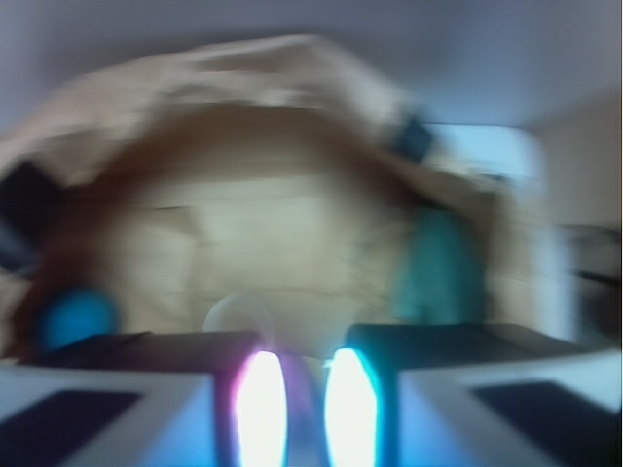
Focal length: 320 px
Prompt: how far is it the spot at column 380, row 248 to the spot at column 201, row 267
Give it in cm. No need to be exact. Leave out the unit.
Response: 11

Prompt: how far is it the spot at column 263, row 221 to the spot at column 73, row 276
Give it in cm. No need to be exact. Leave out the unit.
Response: 11

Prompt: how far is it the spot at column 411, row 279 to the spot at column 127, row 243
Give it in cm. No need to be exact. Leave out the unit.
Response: 17

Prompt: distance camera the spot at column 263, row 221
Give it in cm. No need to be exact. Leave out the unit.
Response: 20

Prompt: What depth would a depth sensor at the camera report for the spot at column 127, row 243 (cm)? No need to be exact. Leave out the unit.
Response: 19

